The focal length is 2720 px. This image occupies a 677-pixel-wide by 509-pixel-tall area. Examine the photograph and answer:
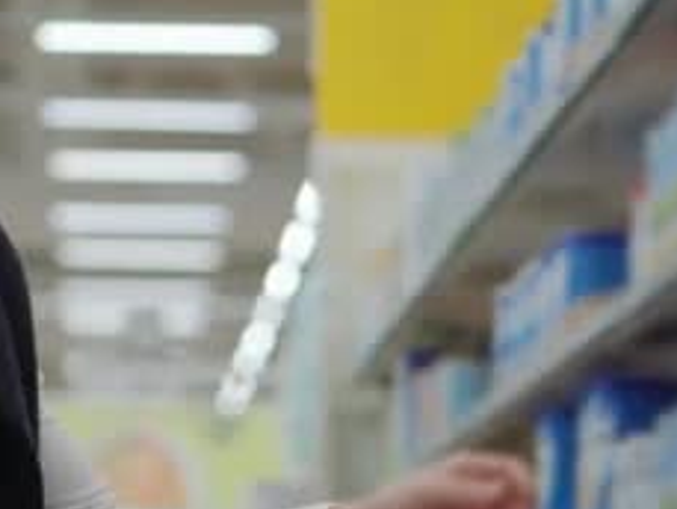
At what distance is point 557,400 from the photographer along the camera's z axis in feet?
15.7

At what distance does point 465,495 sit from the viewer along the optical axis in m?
1.89

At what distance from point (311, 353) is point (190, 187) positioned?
1128cm

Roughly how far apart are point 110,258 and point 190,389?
18.3ft

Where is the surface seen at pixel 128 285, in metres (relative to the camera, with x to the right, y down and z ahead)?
(-1.70, 0.25, 22.06)

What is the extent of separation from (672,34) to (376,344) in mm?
2508

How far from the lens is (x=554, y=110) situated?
13.3 ft

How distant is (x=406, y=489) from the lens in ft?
6.33

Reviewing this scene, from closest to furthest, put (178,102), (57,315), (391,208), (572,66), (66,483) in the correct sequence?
(66,483) → (572,66) → (391,208) → (178,102) → (57,315)

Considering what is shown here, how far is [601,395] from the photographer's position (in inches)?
165

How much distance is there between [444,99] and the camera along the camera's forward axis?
6.79 metres

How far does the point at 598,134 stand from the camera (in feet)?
14.3

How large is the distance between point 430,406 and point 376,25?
1.27 metres

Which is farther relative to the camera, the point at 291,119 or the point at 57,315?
the point at 57,315

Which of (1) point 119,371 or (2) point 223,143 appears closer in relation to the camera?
(2) point 223,143

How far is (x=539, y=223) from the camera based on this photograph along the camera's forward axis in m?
5.08

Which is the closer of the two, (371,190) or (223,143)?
(371,190)

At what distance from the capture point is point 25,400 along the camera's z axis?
1.99 meters

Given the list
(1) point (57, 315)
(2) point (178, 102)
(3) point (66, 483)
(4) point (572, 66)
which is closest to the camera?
(3) point (66, 483)

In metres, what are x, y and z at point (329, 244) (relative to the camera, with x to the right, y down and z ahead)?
(-0.02, -0.03, 6.81)

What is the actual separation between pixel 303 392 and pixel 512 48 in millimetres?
1512

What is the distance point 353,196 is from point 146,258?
1433 centimetres

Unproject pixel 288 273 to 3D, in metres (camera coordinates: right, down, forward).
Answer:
(-0.38, 0.15, 20.80)
